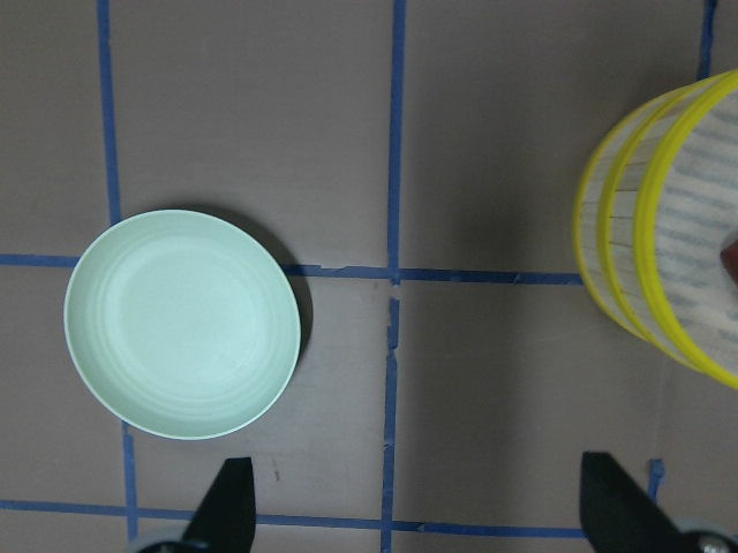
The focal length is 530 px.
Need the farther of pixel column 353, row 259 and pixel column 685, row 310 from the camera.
pixel column 353, row 259
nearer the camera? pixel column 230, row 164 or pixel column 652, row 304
pixel column 652, row 304
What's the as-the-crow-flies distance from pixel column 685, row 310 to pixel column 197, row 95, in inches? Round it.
16
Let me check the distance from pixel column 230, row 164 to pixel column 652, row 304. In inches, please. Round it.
13
